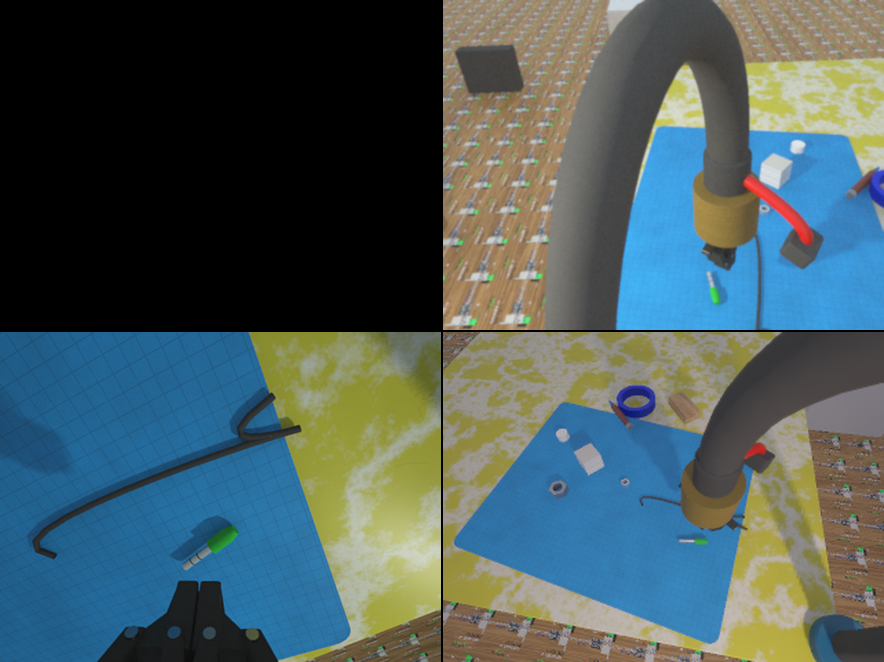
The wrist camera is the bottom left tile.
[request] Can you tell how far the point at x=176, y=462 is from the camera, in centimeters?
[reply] Approximately 15.5 cm
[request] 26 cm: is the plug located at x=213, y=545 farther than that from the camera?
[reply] No
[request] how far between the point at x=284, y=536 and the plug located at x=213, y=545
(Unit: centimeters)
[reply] Approximately 5.6 cm
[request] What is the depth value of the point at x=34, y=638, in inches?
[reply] Approximately 8.7 in
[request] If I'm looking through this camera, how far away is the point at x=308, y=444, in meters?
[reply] Approximately 0.151 m
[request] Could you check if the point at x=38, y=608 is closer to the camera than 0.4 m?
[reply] Yes
